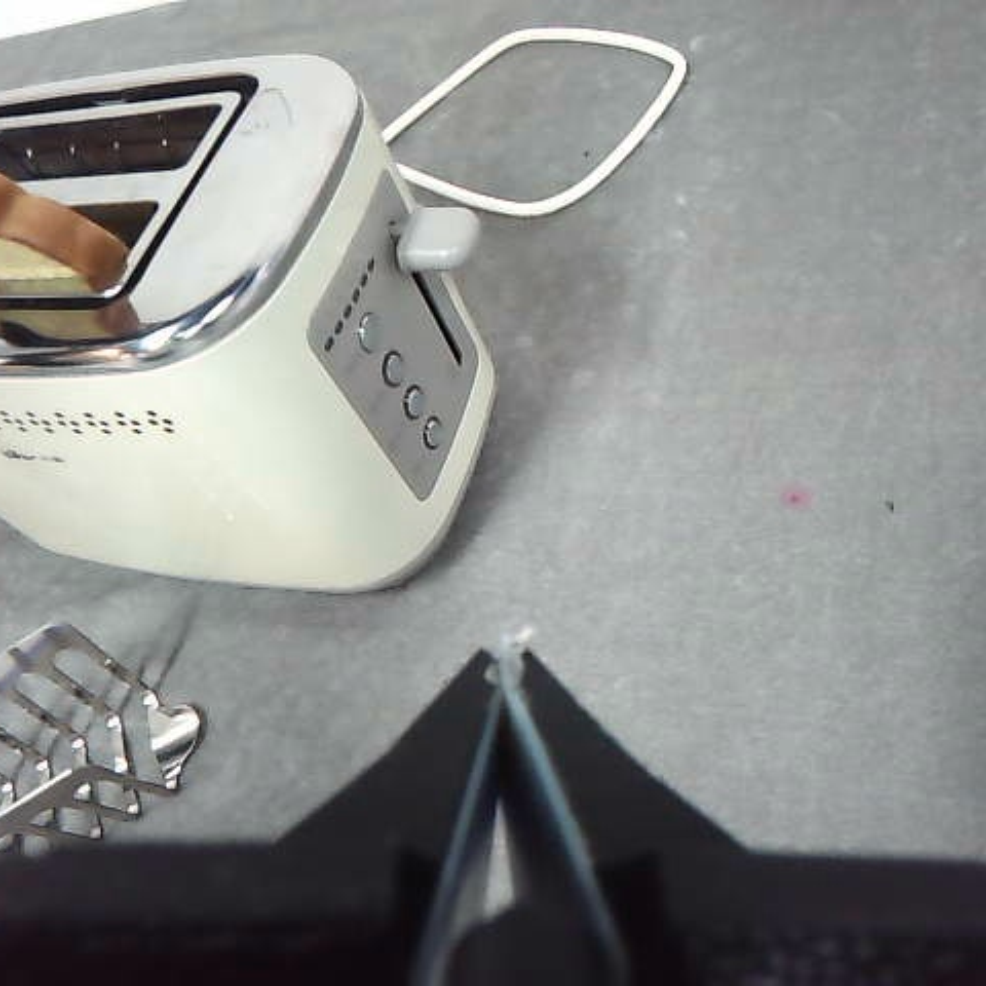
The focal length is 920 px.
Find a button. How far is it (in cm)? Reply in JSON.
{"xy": [391, 370], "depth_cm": 35.1}
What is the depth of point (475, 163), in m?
0.576
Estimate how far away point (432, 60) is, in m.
0.651
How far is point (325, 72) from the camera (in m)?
0.339
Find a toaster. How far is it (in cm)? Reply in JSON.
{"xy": [259, 411], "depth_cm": 31.0}
